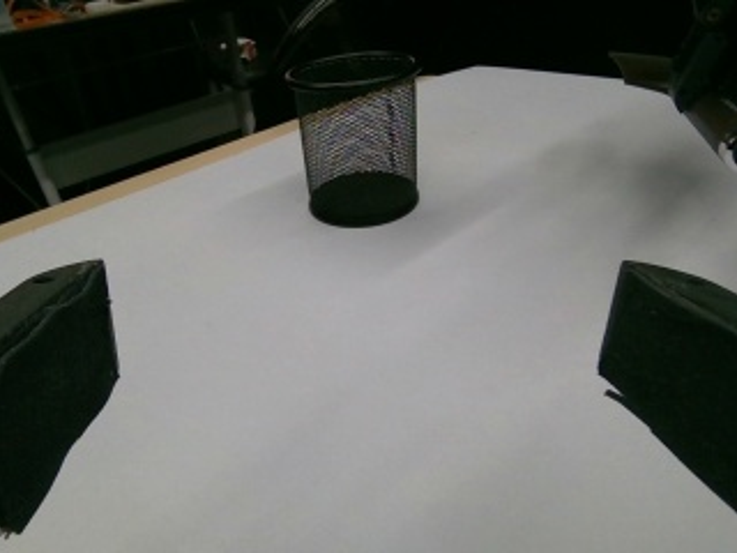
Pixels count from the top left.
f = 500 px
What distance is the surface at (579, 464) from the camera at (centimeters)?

19.2 cm

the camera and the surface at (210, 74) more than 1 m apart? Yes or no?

Yes

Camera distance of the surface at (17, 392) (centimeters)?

6.1 cm

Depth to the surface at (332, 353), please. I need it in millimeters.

249 mm

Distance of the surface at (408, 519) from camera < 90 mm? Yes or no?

No

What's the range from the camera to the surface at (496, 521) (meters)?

0.175 m

